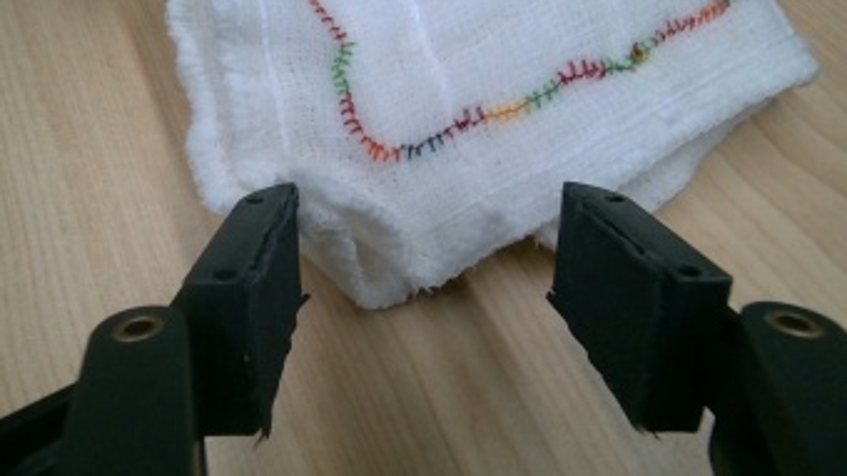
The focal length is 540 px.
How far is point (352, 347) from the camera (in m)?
0.120
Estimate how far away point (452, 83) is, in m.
0.129
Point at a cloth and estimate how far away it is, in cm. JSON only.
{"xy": [462, 46], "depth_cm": 13.2}
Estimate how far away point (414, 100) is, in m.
0.127
